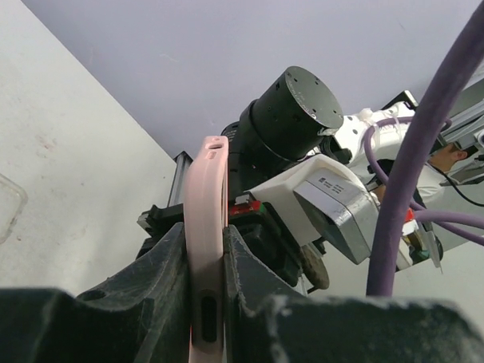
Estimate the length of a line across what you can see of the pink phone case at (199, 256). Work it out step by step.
Real span ≈ 1.1 cm
Edge pixels: (186, 256), (222, 257)
Span in the image = √((222 − 186)² + (257 − 256)²) = 36 px
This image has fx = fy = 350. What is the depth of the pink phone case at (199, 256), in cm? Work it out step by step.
Distance = focal length × real span / span in the image = 350 × 1.1 / 36 = 10.7 cm
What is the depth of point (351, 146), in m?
0.355
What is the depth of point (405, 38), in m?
0.706
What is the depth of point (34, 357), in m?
0.031
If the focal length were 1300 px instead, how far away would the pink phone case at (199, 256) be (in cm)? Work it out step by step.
Distance = focal length × real span / span in the image = 1300 × 1.1 / 36 = 39.7 cm
